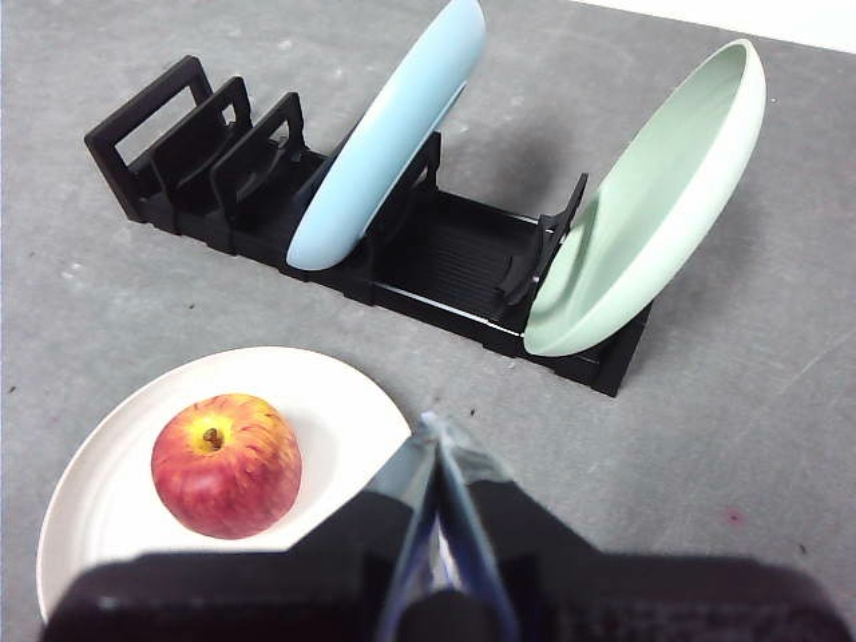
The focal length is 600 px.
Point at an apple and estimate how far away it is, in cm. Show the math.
Pixel: (228, 467)
Edge pixels: (204, 399), (249, 535)
Size in pixels = sqrt((249 - 204)^2 + (535 - 399)^2) = 143 px
True size ≈ 7.3 cm
Distance from the camera = focal length * true size / size in pixels = 600 * 7.3 / 143 = 30.6 cm
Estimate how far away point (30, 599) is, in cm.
31.8
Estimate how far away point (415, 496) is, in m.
0.095
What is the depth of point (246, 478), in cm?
29.2
